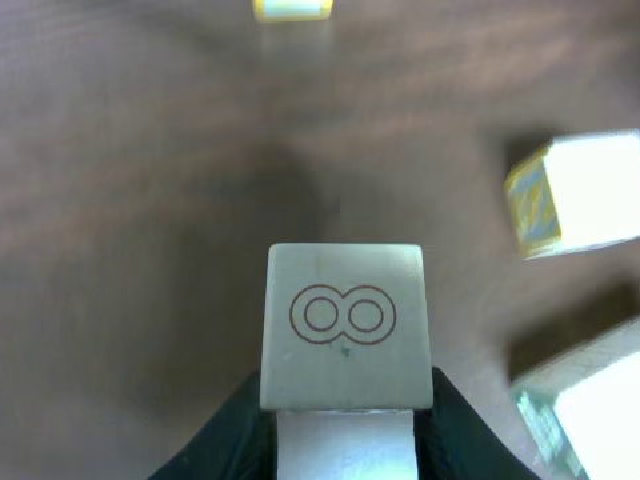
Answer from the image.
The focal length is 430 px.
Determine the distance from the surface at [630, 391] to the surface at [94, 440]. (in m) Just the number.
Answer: 0.162
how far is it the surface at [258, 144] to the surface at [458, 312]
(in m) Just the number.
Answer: 0.093
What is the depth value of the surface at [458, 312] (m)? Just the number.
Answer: 0.149
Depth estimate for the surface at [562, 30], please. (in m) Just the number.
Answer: 0.172
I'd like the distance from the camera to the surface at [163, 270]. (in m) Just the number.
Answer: 0.150
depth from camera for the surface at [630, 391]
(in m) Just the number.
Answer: 0.117
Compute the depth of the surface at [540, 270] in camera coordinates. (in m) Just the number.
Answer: 0.152
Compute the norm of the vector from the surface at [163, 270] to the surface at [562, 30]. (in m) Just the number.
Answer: 0.182
